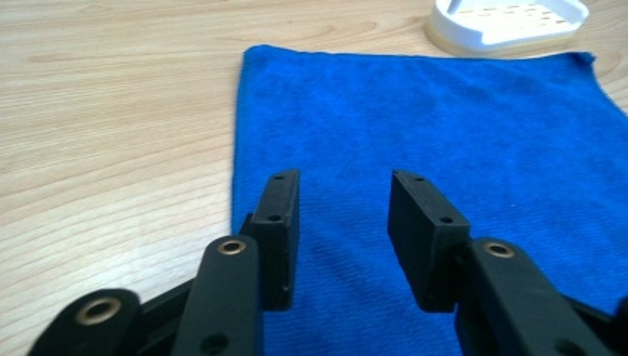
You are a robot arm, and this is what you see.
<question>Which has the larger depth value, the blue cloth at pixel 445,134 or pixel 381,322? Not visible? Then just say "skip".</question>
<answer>the blue cloth at pixel 445,134</answer>
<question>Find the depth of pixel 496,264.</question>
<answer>roughly 6.4 cm</answer>
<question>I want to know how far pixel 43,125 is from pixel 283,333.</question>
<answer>roughly 17.2 cm</answer>
